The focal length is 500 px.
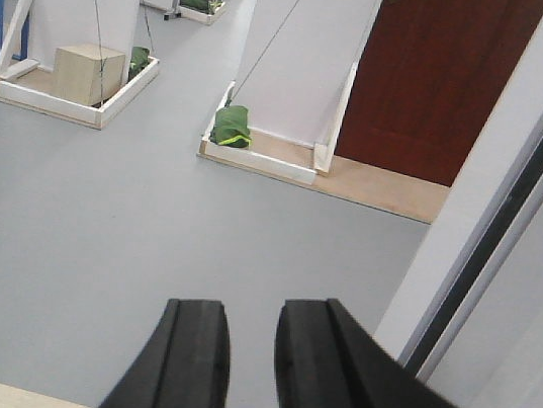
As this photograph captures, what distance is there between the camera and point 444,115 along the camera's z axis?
2940 millimetres

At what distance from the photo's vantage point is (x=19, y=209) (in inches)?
70.97

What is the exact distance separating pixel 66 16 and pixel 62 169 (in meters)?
1.156

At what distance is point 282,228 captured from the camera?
7.306 ft

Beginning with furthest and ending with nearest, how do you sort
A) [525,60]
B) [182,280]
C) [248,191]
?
[248,191], [182,280], [525,60]

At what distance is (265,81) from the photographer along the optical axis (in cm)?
291.9

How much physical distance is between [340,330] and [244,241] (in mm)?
1961

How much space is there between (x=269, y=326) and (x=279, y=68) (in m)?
1.695

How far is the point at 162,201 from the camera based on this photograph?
212.5 cm

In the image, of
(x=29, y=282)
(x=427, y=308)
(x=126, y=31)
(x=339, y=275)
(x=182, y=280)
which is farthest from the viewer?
(x=126, y=31)

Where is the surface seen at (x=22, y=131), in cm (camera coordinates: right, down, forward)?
(-115.1, -33.7, 229.5)

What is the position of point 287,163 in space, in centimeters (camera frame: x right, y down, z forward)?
(8.3, -21.0, 261.5)

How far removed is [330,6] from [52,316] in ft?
6.882

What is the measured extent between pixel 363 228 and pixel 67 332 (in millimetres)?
1471

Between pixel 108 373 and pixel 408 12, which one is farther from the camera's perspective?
pixel 408 12

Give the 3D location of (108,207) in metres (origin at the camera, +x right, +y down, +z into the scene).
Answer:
(-0.648, 0.013, 1.975)

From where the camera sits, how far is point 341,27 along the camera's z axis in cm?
275.0

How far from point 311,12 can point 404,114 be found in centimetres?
79.3

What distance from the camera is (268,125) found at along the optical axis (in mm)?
3043

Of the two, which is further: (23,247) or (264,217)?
(264,217)

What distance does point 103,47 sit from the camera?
2.835 meters

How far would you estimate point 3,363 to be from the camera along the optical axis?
126.0cm

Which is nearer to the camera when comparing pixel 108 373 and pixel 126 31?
pixel 108 373
